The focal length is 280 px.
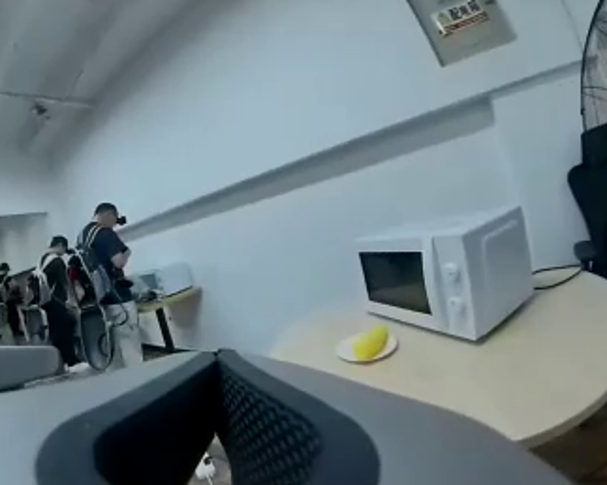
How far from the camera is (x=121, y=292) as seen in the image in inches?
67.53

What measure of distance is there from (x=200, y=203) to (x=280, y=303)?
3.535 ft

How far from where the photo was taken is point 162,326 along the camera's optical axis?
2274mm

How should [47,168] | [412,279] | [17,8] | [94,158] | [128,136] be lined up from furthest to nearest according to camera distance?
1. [47,168]
2. [94,158]
3. [128,136]
4. [17,8]
5. [412,279]

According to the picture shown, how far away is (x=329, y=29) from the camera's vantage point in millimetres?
1492

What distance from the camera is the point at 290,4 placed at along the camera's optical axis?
1530mm

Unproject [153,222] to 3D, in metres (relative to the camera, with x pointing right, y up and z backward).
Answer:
(-1.500, 0.185, -2.570)

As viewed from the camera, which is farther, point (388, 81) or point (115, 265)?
point (115, 265)

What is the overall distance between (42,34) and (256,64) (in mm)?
2031

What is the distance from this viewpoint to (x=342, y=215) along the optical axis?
185.1 centimetres

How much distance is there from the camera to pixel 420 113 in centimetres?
143.2

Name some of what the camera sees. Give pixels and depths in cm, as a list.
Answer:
- corn cob (371, 344): 70.7 cm

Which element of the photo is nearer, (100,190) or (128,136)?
(128,136)

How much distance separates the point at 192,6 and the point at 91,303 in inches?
99.98

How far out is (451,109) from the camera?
1482 millimetres

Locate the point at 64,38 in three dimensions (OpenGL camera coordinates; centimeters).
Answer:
(-205.0, 188.1, -156.9)

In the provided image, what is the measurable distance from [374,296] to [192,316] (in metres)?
2.124

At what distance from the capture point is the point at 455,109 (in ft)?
4.861
